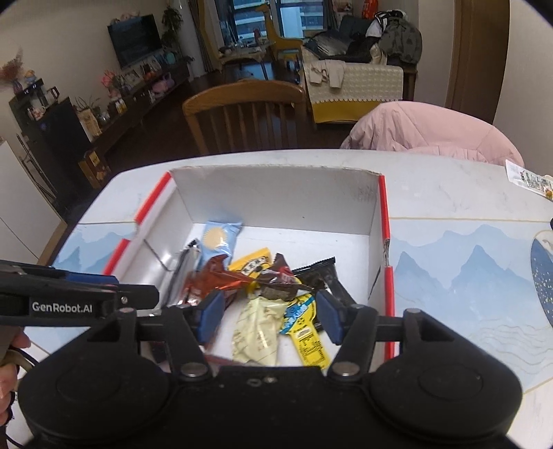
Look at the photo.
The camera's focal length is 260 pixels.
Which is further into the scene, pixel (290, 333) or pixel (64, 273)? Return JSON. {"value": "pixel (290, 333)"}
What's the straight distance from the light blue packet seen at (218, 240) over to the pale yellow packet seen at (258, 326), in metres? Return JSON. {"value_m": 0.16}
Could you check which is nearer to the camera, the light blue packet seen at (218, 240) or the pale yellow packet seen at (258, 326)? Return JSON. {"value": "pale yellow packet"}
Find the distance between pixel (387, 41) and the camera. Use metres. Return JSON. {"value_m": 1.29}
